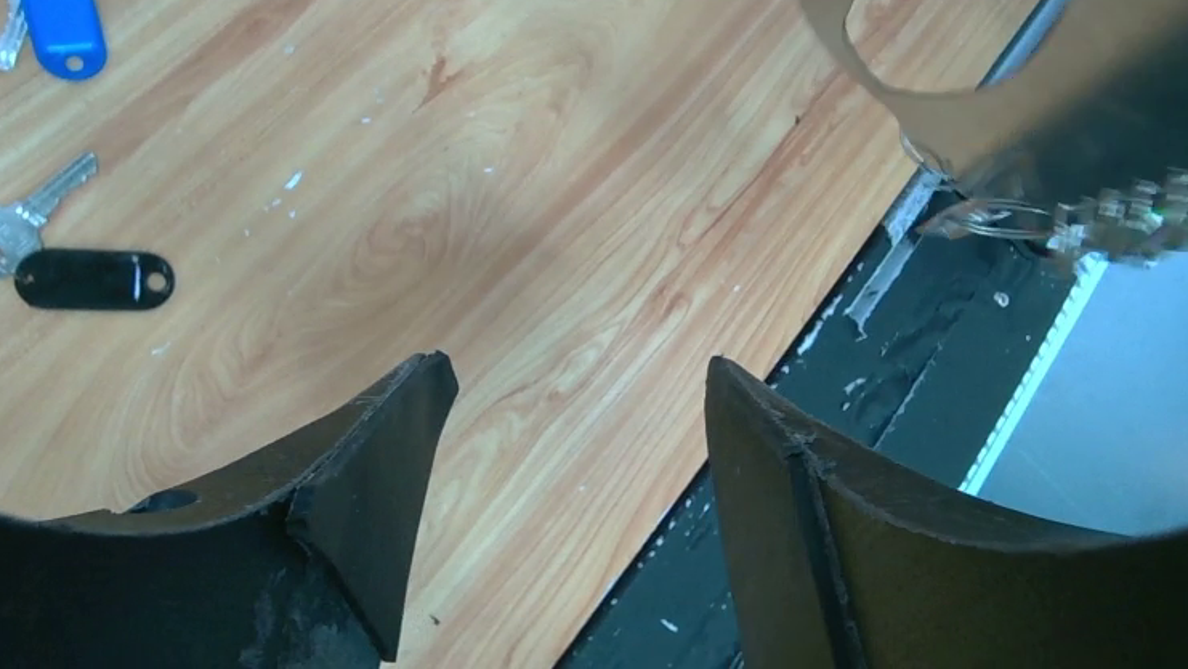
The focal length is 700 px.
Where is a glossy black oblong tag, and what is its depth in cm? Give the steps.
Position in the image: (71, 279)
Edge pixels: (93, 308), (95, 251)
Apparent span = √((95 − 93)² + (308 − 251)²) = 57 px
Real span ≈ 2.1 cm
Depth = focal length × real span ÷ apparent span = 700 × 2.1 ÷ 57 = 25.8 cm
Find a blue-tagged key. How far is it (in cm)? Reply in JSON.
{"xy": [61, 18], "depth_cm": 24.8}
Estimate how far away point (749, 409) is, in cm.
11.4
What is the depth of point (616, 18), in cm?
32.7
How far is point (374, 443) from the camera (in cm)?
10.0
